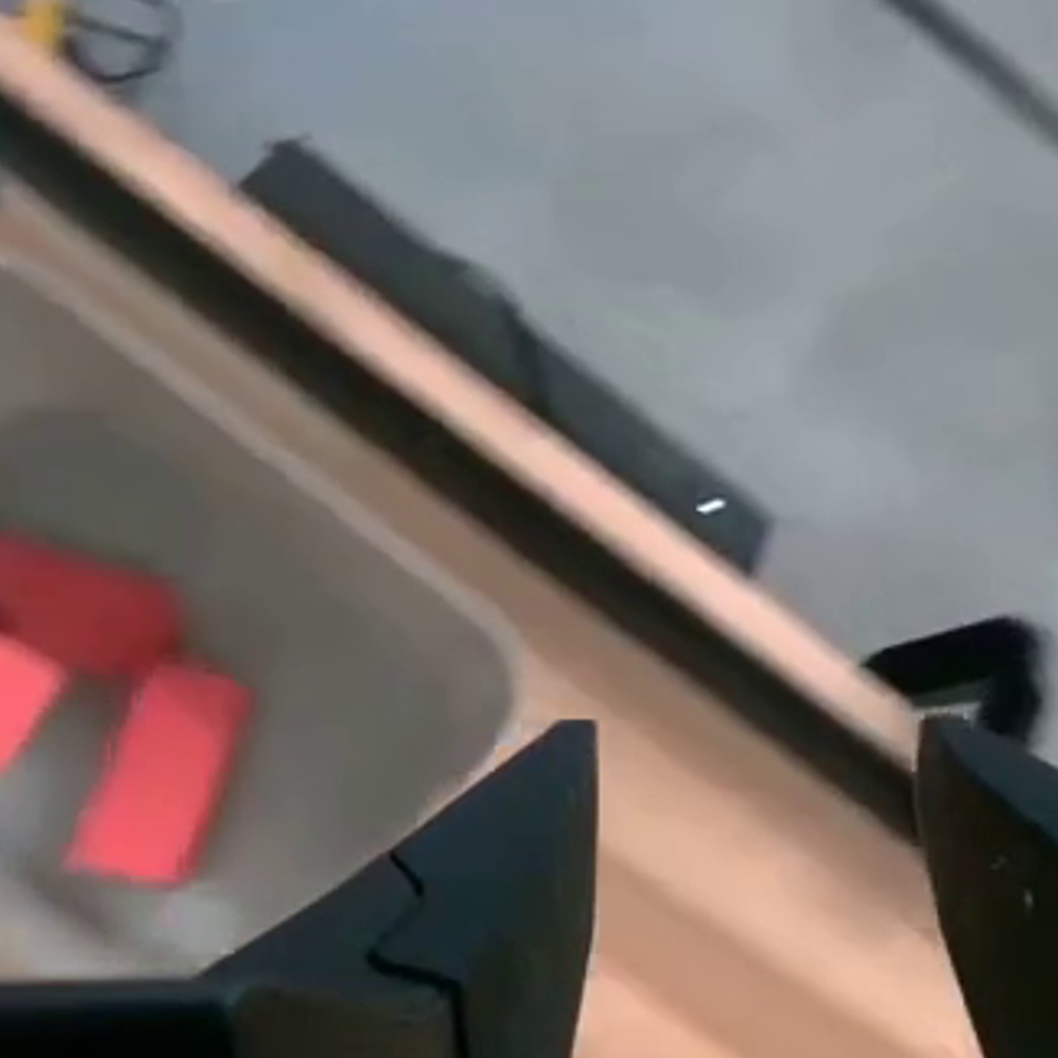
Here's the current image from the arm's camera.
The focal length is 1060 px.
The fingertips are 26.4 cm off the work surface.
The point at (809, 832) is 0.0 cm above the work surface.
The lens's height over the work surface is 36.7 cm.
